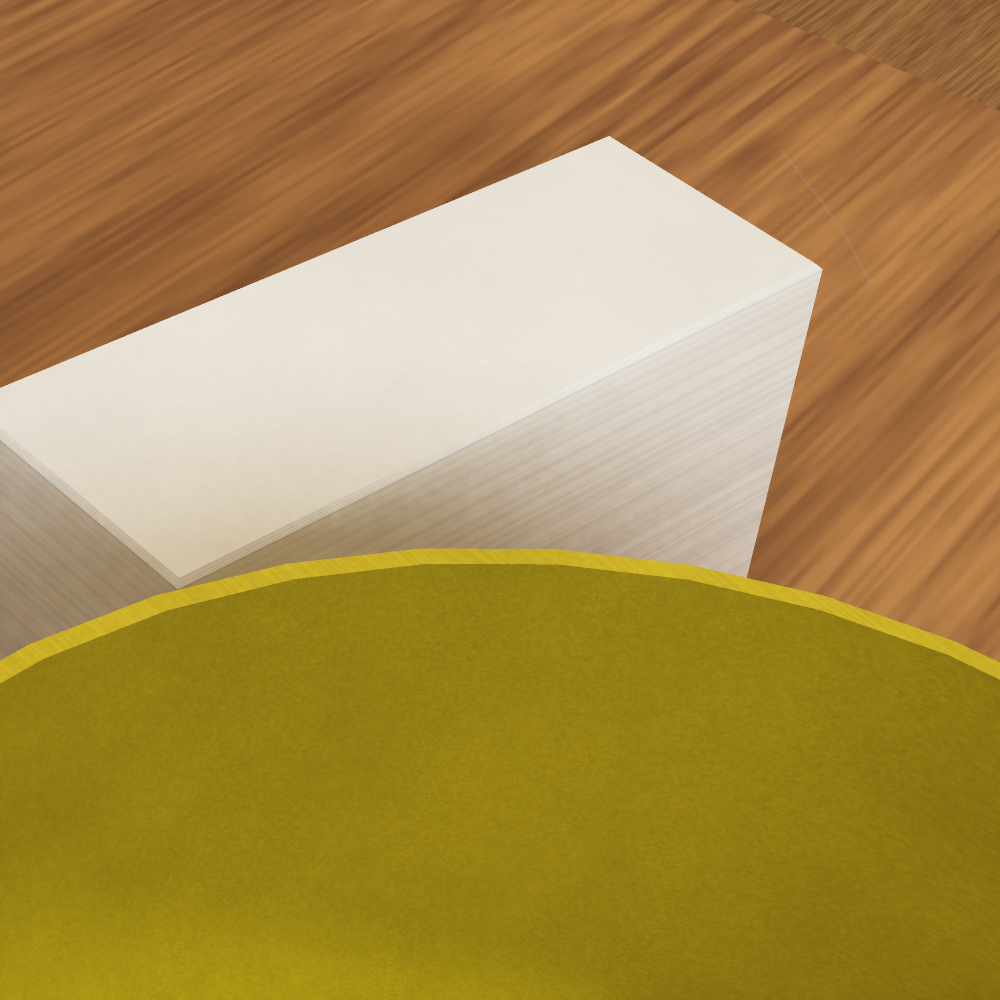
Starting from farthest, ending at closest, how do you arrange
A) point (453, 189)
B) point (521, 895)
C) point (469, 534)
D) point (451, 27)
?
point (451, 27), point (453, 189), point (469, 534), point (521, 895)

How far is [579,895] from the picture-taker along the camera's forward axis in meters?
0.36

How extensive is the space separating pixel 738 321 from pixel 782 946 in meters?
0.13

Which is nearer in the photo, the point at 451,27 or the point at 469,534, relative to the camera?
the point at 469,534

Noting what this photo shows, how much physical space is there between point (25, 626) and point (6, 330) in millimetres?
150

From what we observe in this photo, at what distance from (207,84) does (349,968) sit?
0.32m

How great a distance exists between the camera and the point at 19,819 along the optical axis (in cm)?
31.1

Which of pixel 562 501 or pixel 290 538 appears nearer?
pixel 290 538

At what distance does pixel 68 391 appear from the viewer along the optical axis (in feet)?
1.31

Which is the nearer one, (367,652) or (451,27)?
(367,652)

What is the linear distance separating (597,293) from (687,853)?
0.12 metres

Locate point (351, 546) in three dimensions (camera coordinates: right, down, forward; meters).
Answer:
(-0.023, 0.007, 0.394)

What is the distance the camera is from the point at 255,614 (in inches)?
12.44

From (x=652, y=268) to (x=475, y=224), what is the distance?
32 millimetres

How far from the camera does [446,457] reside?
0.40 metres

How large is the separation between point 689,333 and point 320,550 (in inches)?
3.28

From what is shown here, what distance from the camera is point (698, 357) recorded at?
0.44 metres

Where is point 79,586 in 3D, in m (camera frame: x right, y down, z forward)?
(-0.064, 0.013, 0.389)

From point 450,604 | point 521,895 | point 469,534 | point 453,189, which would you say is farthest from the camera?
point 453,189

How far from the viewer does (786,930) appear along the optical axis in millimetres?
355

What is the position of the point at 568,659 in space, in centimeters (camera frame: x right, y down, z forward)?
(0.9, 2.1, 33.4)

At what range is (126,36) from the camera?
2.118 feet

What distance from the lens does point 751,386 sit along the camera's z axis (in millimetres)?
461
